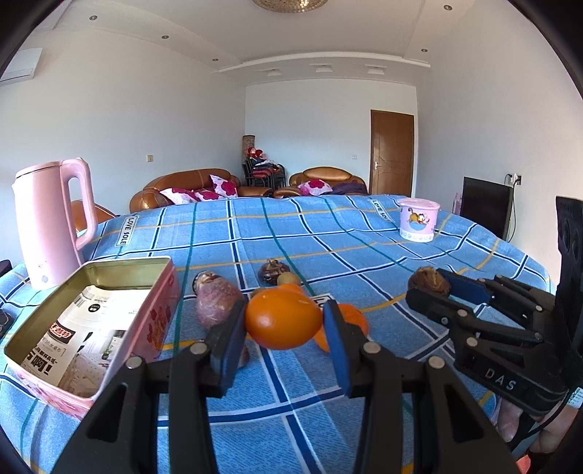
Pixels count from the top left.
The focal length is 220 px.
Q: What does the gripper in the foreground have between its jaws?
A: It has a shiny, round orange fruit between its jaws.
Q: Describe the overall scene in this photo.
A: A table covered with a blue striped and checked cloth holds several fruits, a pink pitcher, an open rectangular box and a small pink tub. Black grippers reach in over the table. Behind it is a white-walled room with brown leather seats, pink-patterned cushions, a wooden door and a dark screen.
Q: camera to the purple-red fruit located at column 215, row 303 distance pls
Use m.
A: About 0.17 metres.
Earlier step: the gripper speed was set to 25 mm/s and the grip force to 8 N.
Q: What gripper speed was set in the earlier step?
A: The gripper speed was set to 25 mm/s.
Q: Estimate the distance from the camera to the dark fruit located at column 272, row 272. Use m.
A: About 0.27 metres.
Q: Which is more close to camera, point column 193, row 201 or the pink cartoon tub located at column 418, row 221?
A: The pink cartoon tub located at column 418, row 221.
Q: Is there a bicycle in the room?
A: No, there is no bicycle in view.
